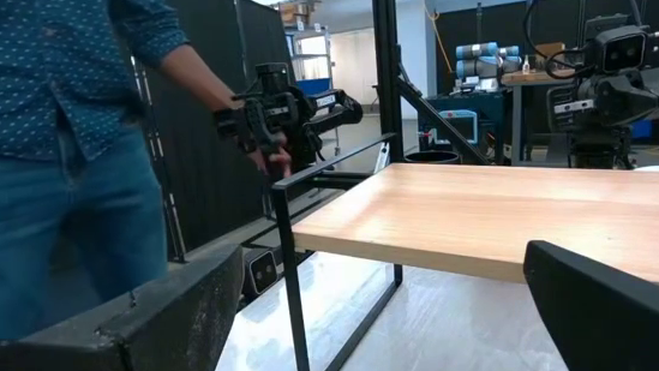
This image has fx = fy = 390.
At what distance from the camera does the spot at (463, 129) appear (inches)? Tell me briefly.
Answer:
Roughly 102.1 inches.
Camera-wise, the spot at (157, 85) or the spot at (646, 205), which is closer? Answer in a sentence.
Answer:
I'd say the spot at (646, 205).
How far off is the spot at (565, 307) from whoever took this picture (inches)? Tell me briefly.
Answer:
Looks like 3.4 inches.
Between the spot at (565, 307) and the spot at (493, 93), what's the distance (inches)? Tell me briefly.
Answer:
Just about 106.3 inches.
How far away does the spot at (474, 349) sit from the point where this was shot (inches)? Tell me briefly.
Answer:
13.3 inches from the camera.
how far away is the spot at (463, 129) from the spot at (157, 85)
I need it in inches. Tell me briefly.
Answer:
roughly 78.0 inches
